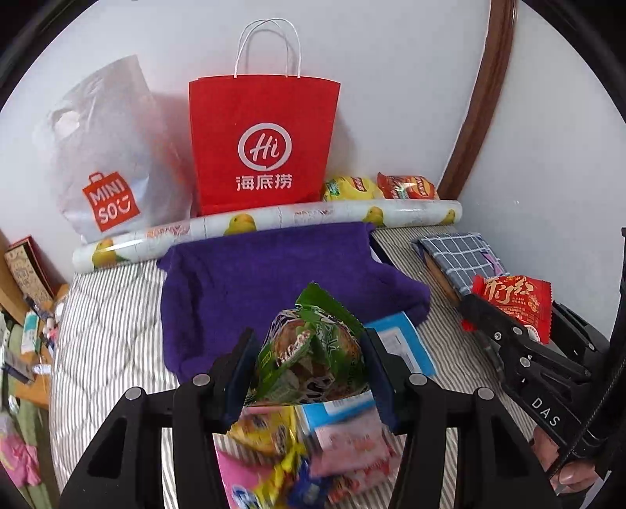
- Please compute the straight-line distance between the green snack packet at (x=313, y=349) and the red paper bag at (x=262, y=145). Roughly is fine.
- 338 millimeters.
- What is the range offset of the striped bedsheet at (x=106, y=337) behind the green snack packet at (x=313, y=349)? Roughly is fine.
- 159 millimeters.
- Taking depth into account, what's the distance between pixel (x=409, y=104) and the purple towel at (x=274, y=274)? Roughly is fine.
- 502 millimeters.
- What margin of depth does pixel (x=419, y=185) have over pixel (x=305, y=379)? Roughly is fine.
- 469 millimeters.
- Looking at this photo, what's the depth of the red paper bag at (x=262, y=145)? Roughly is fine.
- 330 millimeters.
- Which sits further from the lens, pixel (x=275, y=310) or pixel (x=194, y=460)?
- Pixel (x=275, y=310).
